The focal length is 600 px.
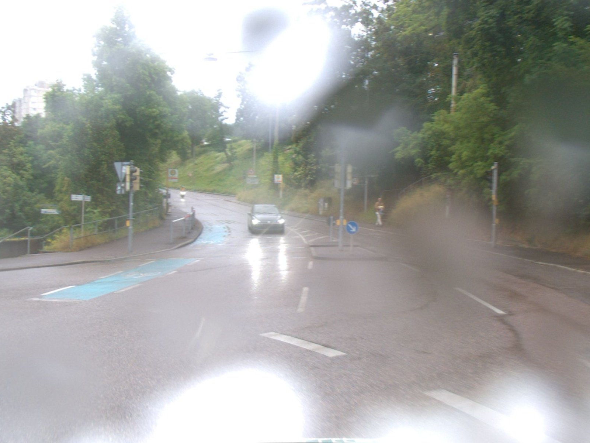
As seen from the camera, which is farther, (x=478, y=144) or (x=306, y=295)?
(x=478, y=144)

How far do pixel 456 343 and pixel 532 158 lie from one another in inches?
648

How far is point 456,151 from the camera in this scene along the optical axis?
89.6 feet

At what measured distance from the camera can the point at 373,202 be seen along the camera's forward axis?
44603 millimetres

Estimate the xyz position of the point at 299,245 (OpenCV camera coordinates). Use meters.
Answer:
(0.20, 0.92, 23.83)

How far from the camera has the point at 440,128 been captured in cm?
3111

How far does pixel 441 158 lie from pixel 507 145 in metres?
6.18

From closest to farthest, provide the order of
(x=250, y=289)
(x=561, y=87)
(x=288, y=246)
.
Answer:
(x=250, y=289) → (x=561, y=87) → (x=288, y=246)

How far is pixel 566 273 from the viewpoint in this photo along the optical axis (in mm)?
15329

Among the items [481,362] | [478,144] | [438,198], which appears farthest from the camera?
[438,198]

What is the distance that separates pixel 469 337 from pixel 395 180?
38.8m

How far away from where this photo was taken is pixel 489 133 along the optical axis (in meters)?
24.7

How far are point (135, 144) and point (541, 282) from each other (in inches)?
1028

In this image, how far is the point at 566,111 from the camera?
17.0 metres

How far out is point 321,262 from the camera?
56.8ft

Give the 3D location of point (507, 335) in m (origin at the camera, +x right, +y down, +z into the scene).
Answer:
(2.77, 1.41, 7.74)

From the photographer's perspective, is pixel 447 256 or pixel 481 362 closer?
pixel 481 362

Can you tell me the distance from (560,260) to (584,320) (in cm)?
980

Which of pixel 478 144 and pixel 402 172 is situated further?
pixel 402 172

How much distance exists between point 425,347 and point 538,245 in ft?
58.0

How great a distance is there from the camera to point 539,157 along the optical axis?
68.8 feet

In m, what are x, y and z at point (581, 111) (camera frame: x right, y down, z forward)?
(7.28, -2.66, 15.02)

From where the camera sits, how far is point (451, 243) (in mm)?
25933
